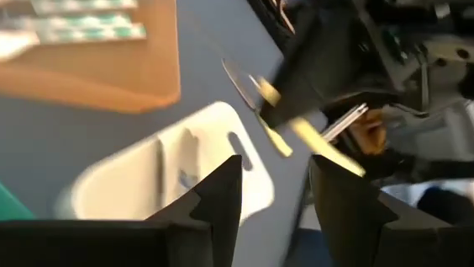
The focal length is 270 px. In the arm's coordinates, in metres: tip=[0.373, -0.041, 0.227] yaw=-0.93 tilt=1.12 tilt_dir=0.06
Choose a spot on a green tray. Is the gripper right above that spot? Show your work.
Green tray: at (2, 207)
Spot straight below the gripper: (69, 221)
Offset right in the image ≈ -0.056 m
Offset up in the image ≈ -0.001 m
Image right, in the arm's axes = (cos(yaw), sin(yaw)) = (cos(-0.93), sin(-0.93)) = (0.598, -0.802)
Image up, in the arm's axes = (-sin(yaw), cos(yaw)) = (0.802, 0.598)
Move = offset right × image right + offset up × image up = -0.056 × (0.598, -0.802) + (-0.001) × (0.802, 0.598) = (-0.034, 0.044) m
New position = tip + move = (0.373, -0.041) + (-0.034, 0.044) = (0.339, 0.003) m
Distance to move = √((-0.034)² + 0.044²) = 0.056 m
Lined up (within 0.02 m)? 0.056 ≥ 0.02, so no
